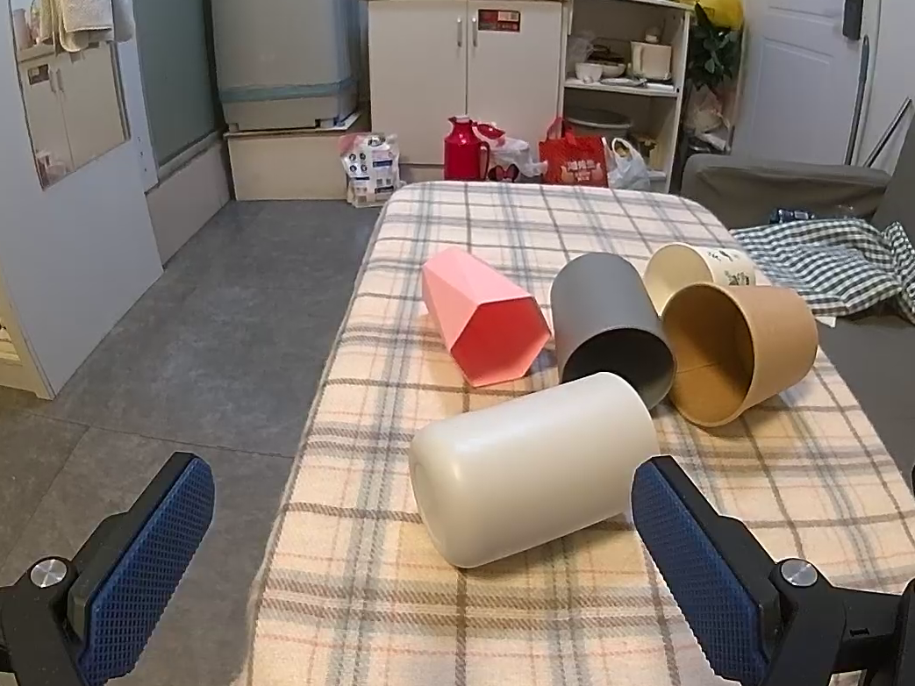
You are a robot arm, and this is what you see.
quick one: does the grey cup @ (x=604, y=316) move right or left to get to the brown paper cup @ (x=775, y=339)? right
Getting the red-pink hexagonal cup @ (x=492, y=324) to the white cup @ (x=677, y=265) means moving it which way on screen, right or left? right
Is the red-pink hexagonal cup @ (x=492, y=324) thinner than 10 centimeters across? (Y/N) Y
